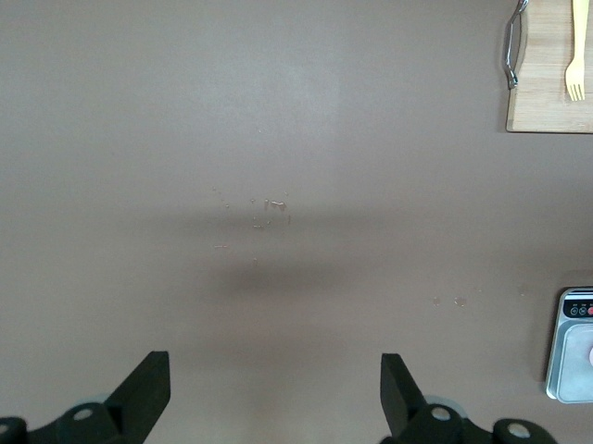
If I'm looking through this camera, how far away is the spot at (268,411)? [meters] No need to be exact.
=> 0.61
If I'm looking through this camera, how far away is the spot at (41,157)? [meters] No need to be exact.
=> 0.50
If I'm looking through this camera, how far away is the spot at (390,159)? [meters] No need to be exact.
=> 0.53
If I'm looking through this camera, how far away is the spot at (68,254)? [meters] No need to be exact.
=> 0.53
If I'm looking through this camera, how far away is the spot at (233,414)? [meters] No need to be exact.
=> 0.61
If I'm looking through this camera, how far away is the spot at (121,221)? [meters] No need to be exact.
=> 0.52
